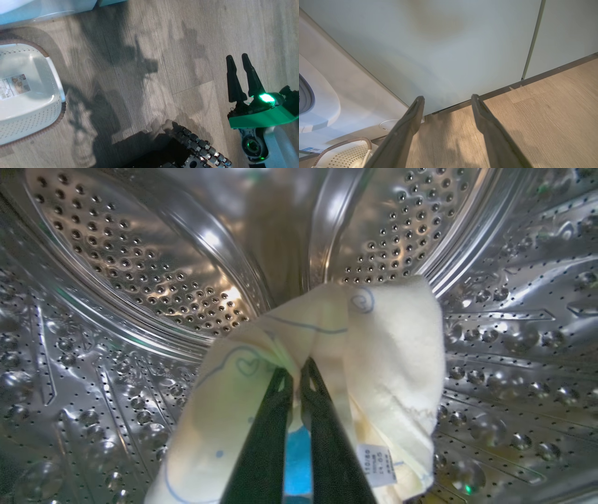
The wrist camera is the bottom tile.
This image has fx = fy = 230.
Q1. So how far away from us is the spot at (459, 250) in this picture in centimetres? Round it.
A1. 22

Q2. Is the distance from the camera to the spot at (467, 233) smaller than the distance from the camera to the spot at (524, 455)?
A2. no

Q3. Let me know the depth of the spot at (495, 222). Answer in centimetres. Round it.
A3. 20

Q4. Work out how far the spot at (495, 222) is from the spot at (524, 455). Answer in centimetres. Round it.
A4. 20

Q5. Estimate how far from the lens the spot at (499, 209) is. Answer in centimetres. Round it.
A5. 19

